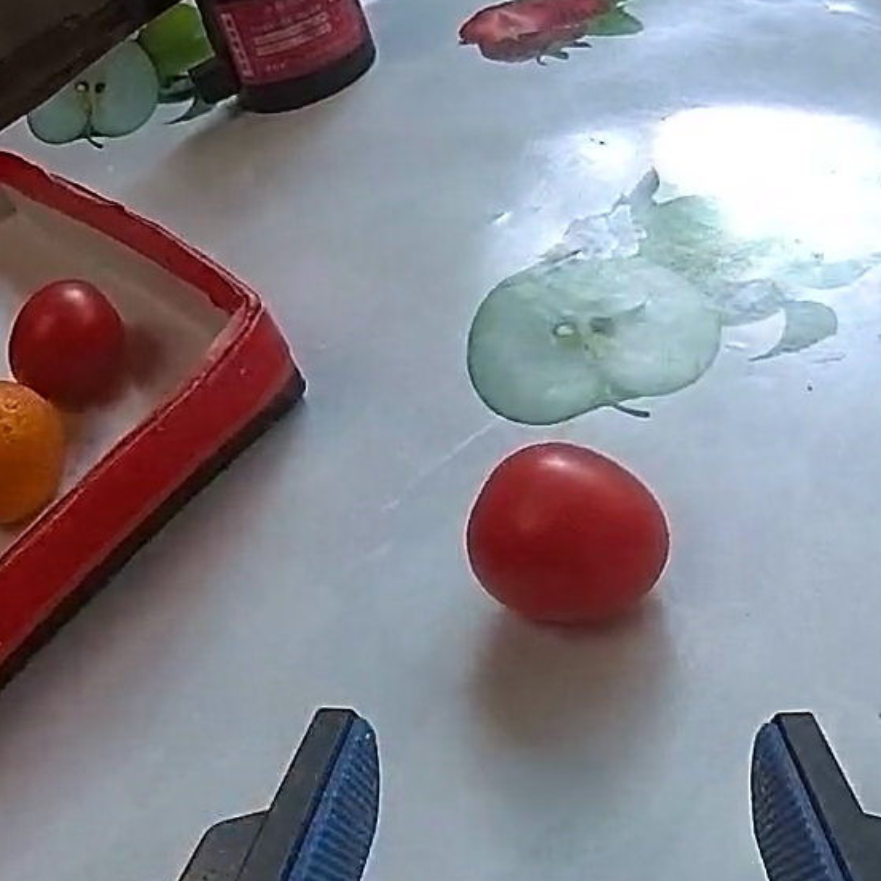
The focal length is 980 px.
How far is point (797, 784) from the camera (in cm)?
10.1
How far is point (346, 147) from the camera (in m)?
0.308
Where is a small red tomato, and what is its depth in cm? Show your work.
Pixel: (572, 539)
Edge pixels: (479, 494), (655, 582)
Span in pixels = √((655 − 479)² + (582 − 494)²) = 197 px
Physical span ≈ 3.4 cm
Depth = focal length × physical span ÷ span in pixels = 980 × 3.4 ÷ 197 = 16.9 cm
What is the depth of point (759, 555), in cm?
18.1
